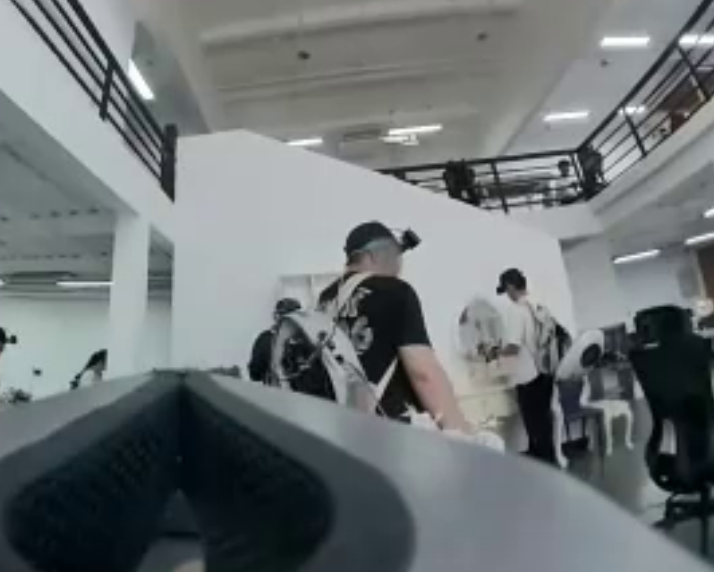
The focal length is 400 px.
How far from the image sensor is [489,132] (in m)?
9.918

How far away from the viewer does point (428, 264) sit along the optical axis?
4452 mm

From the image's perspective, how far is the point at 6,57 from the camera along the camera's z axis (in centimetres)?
130.0

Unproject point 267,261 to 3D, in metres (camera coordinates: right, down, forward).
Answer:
(-0.912, -0.234, 4.232)

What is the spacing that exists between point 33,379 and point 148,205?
4.814 metres

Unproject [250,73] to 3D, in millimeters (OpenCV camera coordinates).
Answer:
(-1832, -4077, 6994)

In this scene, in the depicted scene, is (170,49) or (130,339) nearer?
(130,339)

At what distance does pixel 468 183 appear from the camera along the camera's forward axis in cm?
689.4

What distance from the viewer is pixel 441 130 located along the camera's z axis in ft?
33.293

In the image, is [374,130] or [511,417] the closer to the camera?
[511,417]

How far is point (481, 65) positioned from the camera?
8.263 metres

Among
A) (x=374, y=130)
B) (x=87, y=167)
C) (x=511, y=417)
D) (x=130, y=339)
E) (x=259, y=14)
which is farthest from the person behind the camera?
(x=374, y=130)

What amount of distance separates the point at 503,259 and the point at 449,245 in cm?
64.0

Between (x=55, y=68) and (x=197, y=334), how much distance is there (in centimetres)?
297.6

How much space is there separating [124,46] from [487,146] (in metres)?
9.035

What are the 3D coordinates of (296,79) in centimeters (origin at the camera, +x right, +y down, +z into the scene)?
(-98.9, -409.0, 748.0)

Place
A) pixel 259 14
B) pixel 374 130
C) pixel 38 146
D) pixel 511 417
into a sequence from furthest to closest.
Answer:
pixel 374 130 → pixel 259 14 → pixel 511 417 → pixel 38 146

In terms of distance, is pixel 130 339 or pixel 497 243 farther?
pixel 497 243

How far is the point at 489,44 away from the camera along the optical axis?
7616 mm

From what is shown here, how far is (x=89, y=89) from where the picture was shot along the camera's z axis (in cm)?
245.7

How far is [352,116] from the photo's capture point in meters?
9.174

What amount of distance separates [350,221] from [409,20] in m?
4.627

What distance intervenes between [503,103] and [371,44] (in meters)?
3.612
